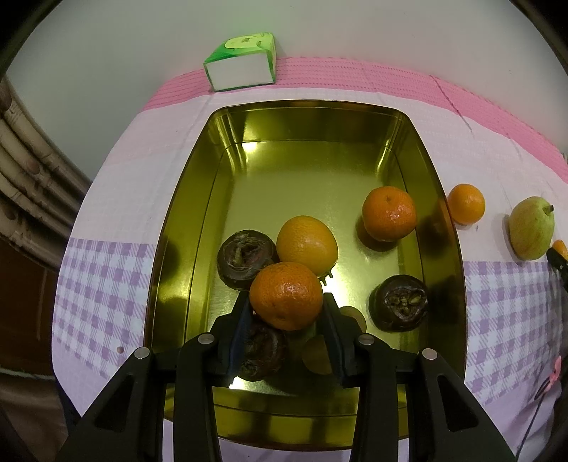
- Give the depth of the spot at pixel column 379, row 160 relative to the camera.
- 18.1 cm
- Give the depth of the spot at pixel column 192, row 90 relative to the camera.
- 28.1 cm
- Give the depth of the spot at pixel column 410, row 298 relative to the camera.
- 11.1 cm
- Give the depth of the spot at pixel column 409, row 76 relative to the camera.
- 25.9 cm
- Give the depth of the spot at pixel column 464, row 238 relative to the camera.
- 14.4 cm
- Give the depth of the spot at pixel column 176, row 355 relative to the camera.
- 6.9 cm
